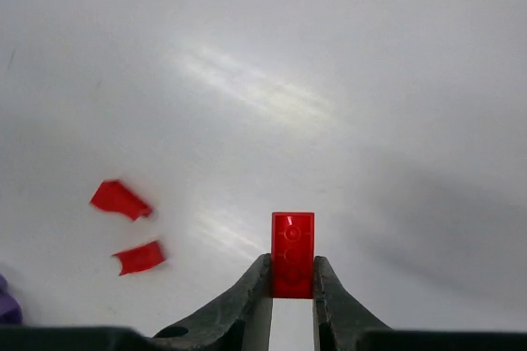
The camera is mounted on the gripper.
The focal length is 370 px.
Taking its longest dimension, the small red lego at (292,251) measures about 3.4 cm.
The span of the small red lego at (292,251) from edge to edge is 1.7 cm.
